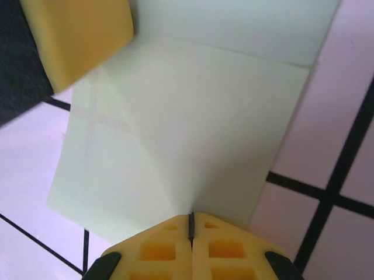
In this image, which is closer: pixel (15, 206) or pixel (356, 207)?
pixel (356, 207)
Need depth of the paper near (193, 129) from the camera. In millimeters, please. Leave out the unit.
87
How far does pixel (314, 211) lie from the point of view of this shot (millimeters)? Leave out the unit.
75
